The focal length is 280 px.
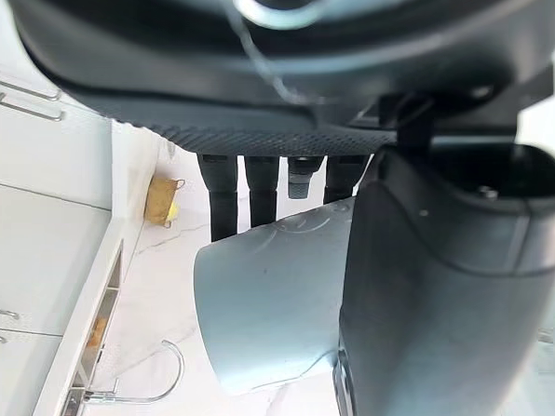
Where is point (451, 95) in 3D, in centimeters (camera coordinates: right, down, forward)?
(3.0, -1.9, 4.8)

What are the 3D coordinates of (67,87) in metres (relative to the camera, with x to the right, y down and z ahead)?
(-0.040, -0.023, 0.054)

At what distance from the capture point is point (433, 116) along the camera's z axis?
48mm

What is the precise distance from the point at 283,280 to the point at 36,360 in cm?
86.4

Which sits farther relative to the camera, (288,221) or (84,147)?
(84,147)

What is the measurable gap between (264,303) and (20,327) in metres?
0.889

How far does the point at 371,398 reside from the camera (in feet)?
0.212

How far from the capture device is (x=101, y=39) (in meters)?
0.045

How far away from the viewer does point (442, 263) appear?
43 millimetres

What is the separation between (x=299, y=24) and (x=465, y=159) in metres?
0.033

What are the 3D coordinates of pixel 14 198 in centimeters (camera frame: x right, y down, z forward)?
(-79.3, -2.7, 85.4)

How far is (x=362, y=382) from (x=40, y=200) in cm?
111.3

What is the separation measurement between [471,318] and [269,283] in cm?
6.7

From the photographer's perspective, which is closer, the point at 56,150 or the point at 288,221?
the point at 288,221

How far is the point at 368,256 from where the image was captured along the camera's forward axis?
6.1 cm

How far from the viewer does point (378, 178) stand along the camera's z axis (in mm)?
55

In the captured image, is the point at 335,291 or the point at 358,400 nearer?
the point at 358,400

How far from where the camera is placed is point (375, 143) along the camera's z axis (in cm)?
7.3

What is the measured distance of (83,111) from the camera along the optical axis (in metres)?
0.699

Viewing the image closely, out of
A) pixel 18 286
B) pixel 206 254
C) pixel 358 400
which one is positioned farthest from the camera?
pixel 18 286

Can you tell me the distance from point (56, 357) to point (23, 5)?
0.859 meters

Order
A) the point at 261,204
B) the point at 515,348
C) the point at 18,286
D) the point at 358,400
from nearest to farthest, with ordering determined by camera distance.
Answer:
the point at 515,348
the point at 358,400
the point at 261,204
the point at 18,286

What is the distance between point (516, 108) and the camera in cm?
4.4
